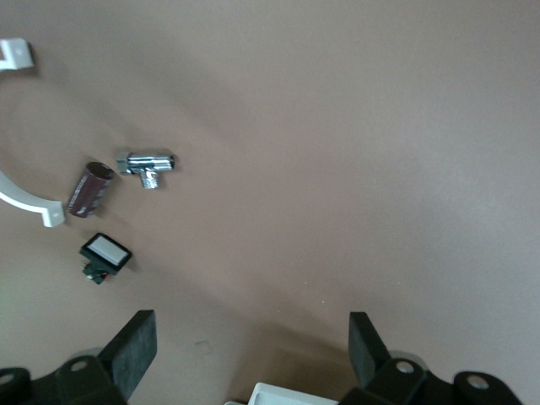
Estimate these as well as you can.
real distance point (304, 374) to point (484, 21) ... 464 mm
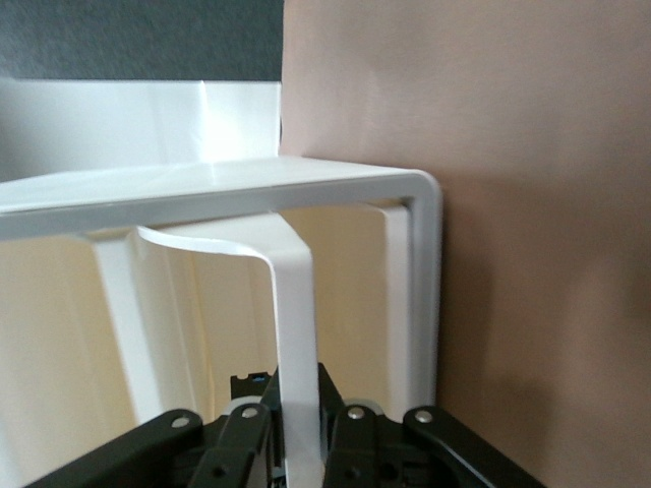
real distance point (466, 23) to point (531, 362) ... 151 mm
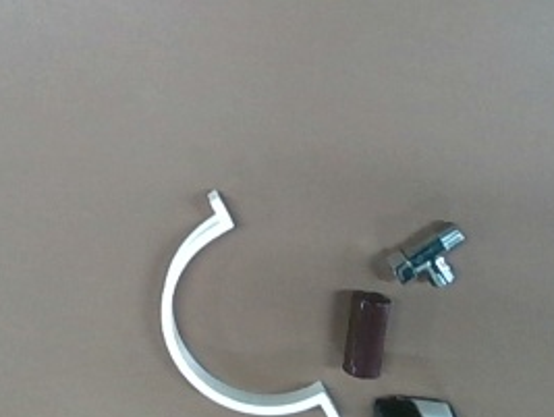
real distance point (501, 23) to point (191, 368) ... 350 mm
